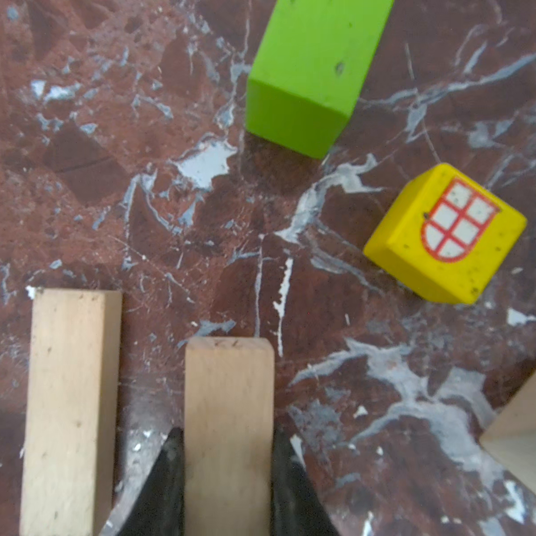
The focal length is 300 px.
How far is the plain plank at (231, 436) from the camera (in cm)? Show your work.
Actual size ≈ 2.4 cm
Edge pixels: (184, 436), (273, 436)
Size in the image = 273 − 184 = 89 px
Depth = focal length × actual size ÷ size in the image = 300 × 2.4 ÷ 89 = 8.1 cm
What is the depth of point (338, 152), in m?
0.109
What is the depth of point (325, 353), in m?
0.107
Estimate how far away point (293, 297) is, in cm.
10.8
